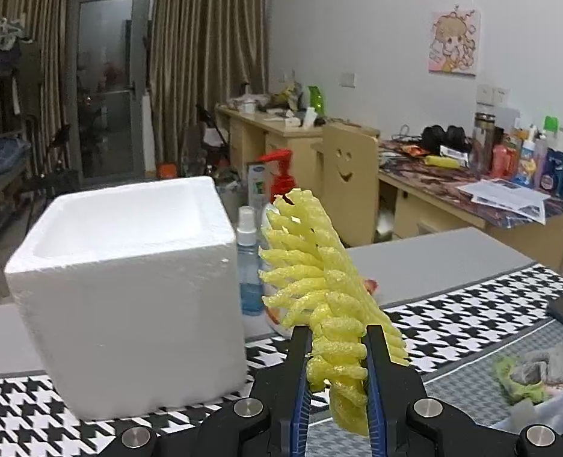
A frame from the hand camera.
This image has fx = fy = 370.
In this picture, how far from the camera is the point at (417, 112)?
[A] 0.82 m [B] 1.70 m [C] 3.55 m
[B]

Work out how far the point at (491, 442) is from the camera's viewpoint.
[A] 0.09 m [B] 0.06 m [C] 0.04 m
[B]

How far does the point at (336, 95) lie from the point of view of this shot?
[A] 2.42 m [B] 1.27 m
[A]

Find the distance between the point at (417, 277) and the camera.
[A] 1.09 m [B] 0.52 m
[B]

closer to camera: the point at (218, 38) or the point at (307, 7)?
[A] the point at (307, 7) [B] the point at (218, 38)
[A]

